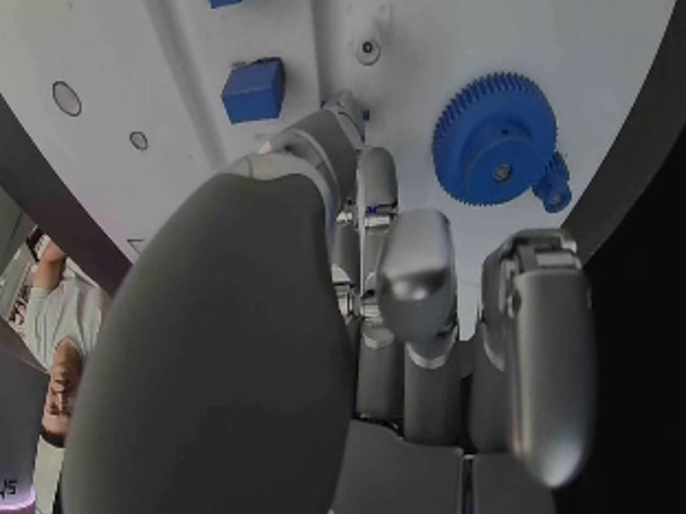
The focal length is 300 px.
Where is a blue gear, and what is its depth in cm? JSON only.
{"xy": [493, 139], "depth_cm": 10.8}
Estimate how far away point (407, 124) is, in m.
0.133
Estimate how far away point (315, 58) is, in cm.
11.0
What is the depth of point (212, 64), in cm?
11.7
